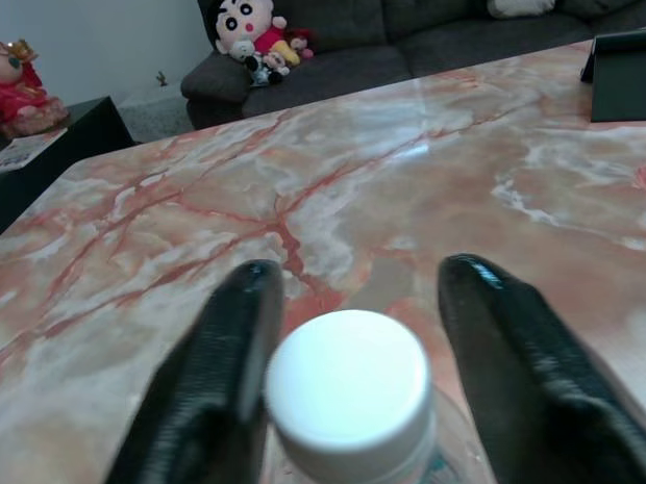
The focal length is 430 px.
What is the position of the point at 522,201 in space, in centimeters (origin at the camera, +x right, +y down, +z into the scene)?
(15.1, -3.1, 31.6)

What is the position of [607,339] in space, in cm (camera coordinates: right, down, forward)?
(14.6, 5.0, 21.3)

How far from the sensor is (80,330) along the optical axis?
318 millimetres

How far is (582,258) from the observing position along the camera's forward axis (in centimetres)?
25.9

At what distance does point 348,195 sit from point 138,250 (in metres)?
0.20

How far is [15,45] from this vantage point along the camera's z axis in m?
1.42

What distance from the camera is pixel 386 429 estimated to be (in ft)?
0.21

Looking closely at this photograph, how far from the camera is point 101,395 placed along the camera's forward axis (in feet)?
0.86

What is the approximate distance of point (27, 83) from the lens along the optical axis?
147.2 centimetres

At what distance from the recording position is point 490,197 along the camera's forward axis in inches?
12.99

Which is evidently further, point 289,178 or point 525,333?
point 289,178

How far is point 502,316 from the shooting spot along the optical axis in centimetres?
7.1

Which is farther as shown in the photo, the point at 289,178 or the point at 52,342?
the point at 289,178

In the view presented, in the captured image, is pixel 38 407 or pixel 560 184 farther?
pixel 560 184

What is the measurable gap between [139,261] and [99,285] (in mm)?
37

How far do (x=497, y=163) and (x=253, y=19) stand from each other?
5.314ft

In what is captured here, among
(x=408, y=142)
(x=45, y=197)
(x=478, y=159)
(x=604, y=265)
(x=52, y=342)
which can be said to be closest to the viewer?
(x=604, y=265)

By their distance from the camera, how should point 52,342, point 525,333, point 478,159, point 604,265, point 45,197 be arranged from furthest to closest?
point 45,197 > point 478,159 > point 52,342 > point 604,265 > point 525,333

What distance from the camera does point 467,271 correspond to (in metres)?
0.09

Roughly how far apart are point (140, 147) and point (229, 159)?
0.20m

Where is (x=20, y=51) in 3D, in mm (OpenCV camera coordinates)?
(-1018, -642, 1428)

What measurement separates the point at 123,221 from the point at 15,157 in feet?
3.53

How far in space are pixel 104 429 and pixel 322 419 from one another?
22.9 cm
